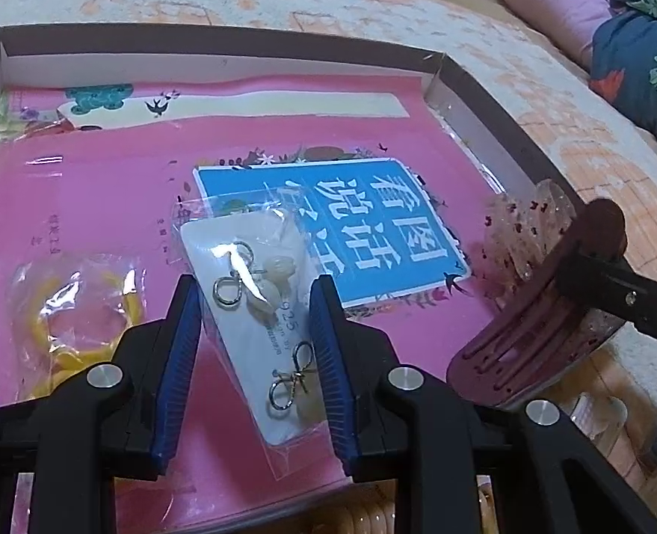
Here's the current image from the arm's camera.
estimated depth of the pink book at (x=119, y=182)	18.1 cm.
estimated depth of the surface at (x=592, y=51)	62.0 cm.
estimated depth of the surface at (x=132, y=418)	7.1 cm.
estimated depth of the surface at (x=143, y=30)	20.4 cm.
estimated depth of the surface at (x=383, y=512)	12.9 cm.
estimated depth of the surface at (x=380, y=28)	38.1 cm.
